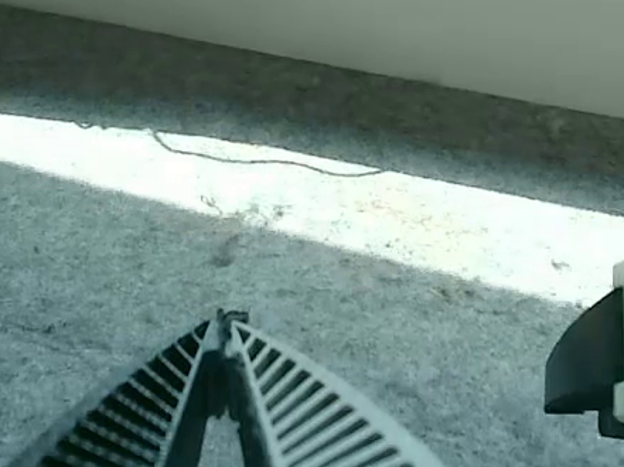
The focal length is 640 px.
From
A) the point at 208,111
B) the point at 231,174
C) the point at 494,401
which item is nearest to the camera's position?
the point at 494,401

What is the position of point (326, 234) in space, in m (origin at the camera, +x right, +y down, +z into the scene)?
(0.008, 0.000, 0.364)

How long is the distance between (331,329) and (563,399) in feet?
0.487

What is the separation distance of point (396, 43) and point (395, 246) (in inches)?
7.63

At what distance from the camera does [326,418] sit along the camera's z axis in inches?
3.88

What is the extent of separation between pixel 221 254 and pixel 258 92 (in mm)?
164

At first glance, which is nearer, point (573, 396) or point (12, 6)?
point (573, 396)

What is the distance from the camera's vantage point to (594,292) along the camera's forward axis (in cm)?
36.1

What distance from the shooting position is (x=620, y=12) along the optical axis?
449mm

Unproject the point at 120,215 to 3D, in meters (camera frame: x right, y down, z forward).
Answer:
(-0.108, -0.010, 0.352)

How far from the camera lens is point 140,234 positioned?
0.343 m

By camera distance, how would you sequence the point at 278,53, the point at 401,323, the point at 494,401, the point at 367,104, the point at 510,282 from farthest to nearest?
the point at 278,53
the point at 367,104
the point at 510,282
the point at 401,323
the point at 494,401

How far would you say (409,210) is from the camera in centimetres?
39.0

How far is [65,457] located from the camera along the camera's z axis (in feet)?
0.282

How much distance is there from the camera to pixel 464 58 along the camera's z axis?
0.486m

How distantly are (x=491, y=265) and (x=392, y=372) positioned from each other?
10.0 cm

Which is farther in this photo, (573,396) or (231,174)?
(231,174)

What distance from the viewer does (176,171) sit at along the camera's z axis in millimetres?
385

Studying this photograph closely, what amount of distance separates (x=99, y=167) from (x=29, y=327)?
121mm

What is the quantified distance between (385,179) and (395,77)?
13.0 centimetres

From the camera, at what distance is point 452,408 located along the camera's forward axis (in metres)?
0.294

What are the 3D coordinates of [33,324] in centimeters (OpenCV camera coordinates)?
(-13.1, 4.3, 29.2)

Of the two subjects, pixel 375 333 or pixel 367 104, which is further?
pixel 367 104
